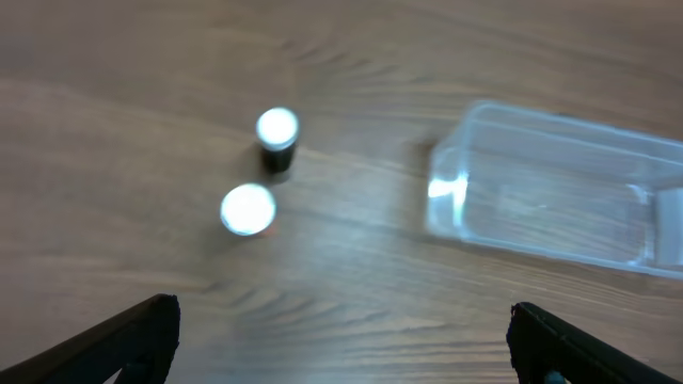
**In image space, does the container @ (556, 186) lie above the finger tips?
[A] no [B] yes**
[B]

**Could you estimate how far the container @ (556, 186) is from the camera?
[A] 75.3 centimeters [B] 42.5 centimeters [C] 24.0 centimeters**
[B]

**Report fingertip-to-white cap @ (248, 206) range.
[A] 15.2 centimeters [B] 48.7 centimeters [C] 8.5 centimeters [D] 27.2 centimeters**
[A]

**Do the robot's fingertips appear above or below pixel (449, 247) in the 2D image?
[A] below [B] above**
[A]

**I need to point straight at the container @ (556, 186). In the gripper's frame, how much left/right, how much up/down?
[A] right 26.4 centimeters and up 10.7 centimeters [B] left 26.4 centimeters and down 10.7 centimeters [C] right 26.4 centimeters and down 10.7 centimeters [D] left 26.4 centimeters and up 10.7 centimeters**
[C]

